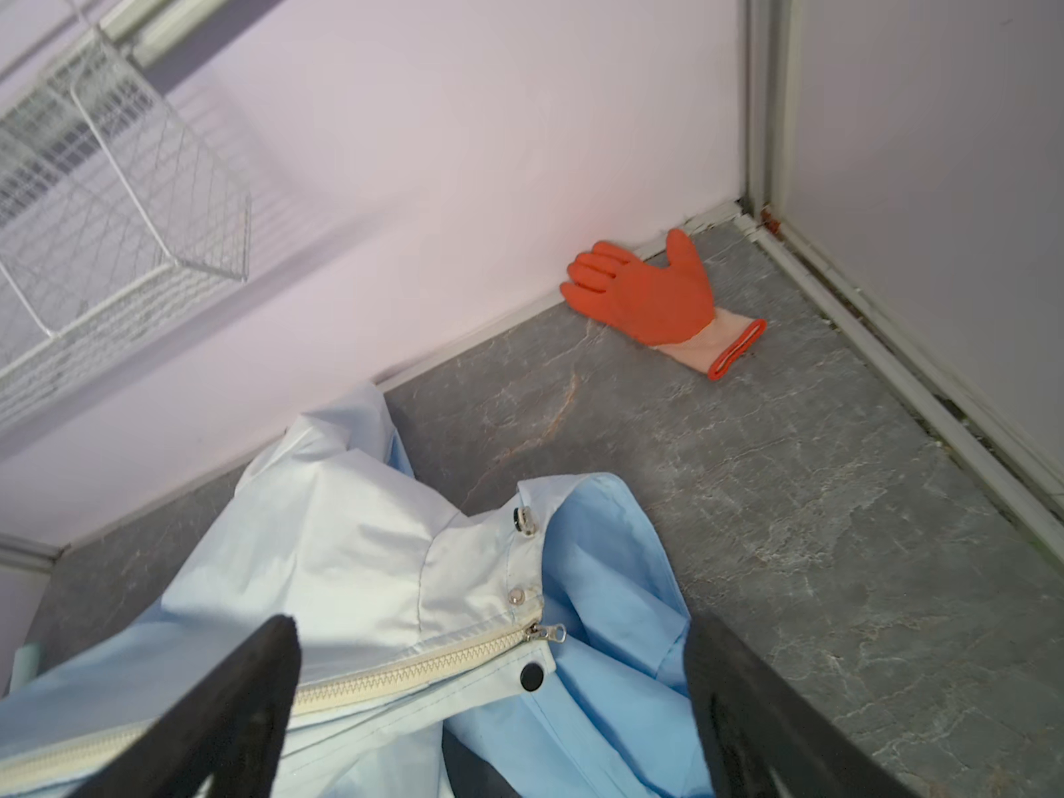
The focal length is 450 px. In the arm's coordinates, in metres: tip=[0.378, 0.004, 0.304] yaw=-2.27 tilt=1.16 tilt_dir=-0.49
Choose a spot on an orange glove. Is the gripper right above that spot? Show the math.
Orange glove: pixel (658, 303)
Spot straight below the gripper: (671, 711)
Gap right in the picture: about 0.068 m (measured in the arm's xy plane; from this camera angle, the point appears left of the landing spot)
Gap up in the picture: about 0.314 m
Picture right, in the arm's axes = (cos(yaw), sin(yaw)) = (cos(-2.27), sin(-2.27)) = (-0.644, -0.765)
Picture up, in the arm's axes = (-sin(yaw), cos(yaw)) = (0.765, -0.644)
Move = gap right * picture right + gap up * picture up = 0.068 * (-0.644, -0.765) + 0.314 * (0.765, -0.644) = (0.196, -0.254) m
Goal = tip + move = (0.378, 0.004) + (0.196, -0.254) = (0.574, -0.250) m
Distance to move = sqrt(0.196^2 + (-0.254)^2) = 0.321 m
Lined up (within 0.02 m)? 0.321 >= 0.02, so no
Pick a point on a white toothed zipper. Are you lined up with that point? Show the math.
White toothed zipper: pixel (68, 760)
Spot straight below the gripper: (671, 711)
Gap right in the picture: about -0.303 m
Gap up in the picture: about -0.021 m
Picture right, in the arm's axes = (cos(yaw), sin(yaw)) = (cos(-2.27), sin(-2.27)) = (-0.644, -0.765)
Picture up, in the arm's axes = (-sin(yaw), cos(yaw)) = (0.765, -0.644)
Move = gap right * picture right + gap up * picture up = -0.303 * (-0.644, -0.765) + (-0.021) * (0.765, -0.644) = (0.179, 0.245) m
Goal = tip + move = (0.378, 0.004) + (0.179, 0.245) = (0.557, 0.249) m
Distance to move = sqrt(0.179^2 + 0.245^2) = 0.303 m
Lined up (within 0.02 m)? 0.303 >= 0.02, so no
